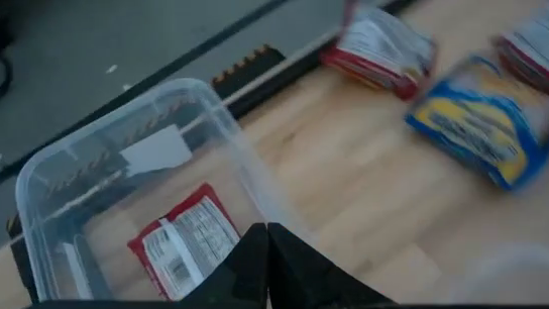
### I want to touch the blue-and-yellow packet at (486, 117). How should I move, in my own frame? Give it in cm.
It needs 25.9 cm right, 0.4 cm up and 26.4 cm forward.

### Along the tool's pointing axis, how far past the tip is the red packet at (184, 243)? Give it in cm.
Around 21.8 cm forward.

### how much do i slide the jaws over and up or down so they're lined up on the red packet at (184, 243)
Give it in cm.
Jog 7.4 cm left and 12.8 cm down.

